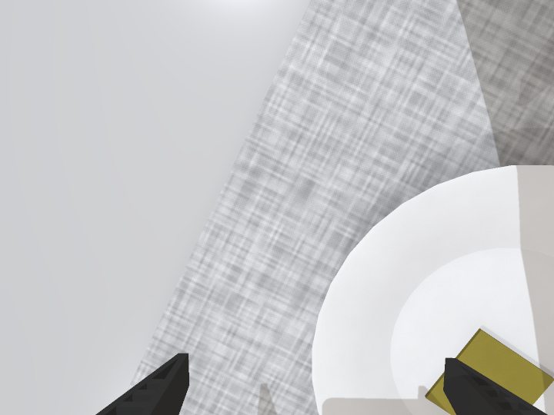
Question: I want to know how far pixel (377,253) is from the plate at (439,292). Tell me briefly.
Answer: Roughly 2.0 in in a straight line.

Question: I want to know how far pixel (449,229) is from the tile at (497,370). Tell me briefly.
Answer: Roughly 3.8 in in a straight line.

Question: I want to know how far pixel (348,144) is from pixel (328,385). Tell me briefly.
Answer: Roughly 5.7 in in a straight line.

